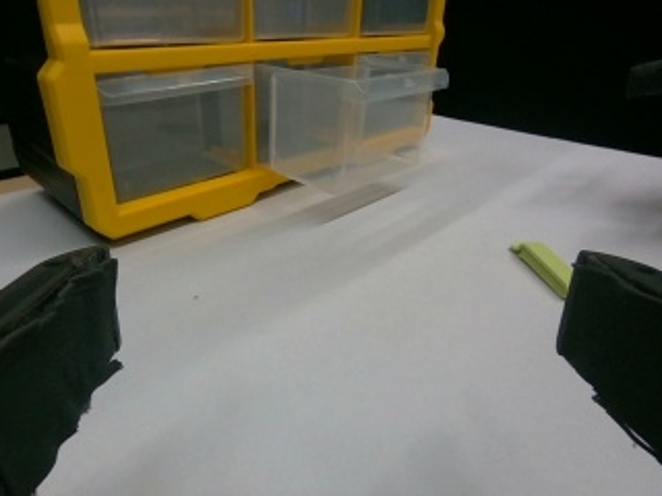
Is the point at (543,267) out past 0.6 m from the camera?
No
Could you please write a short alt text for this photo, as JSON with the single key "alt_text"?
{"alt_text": "A gripper's two dark fingers over a white surface, with a green object at right and a yellow-framed cabinet of clear drawers, one pulled open."}
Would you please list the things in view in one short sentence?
There is a yellow-framed cabinet with clear drawers, a small green object, a white surface and two dark gripper fingers.
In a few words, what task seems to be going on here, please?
Possibly opening or closing a drawer
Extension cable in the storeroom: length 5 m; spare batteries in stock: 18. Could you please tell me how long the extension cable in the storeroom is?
The extension cable in the storeroom is 5 m long.
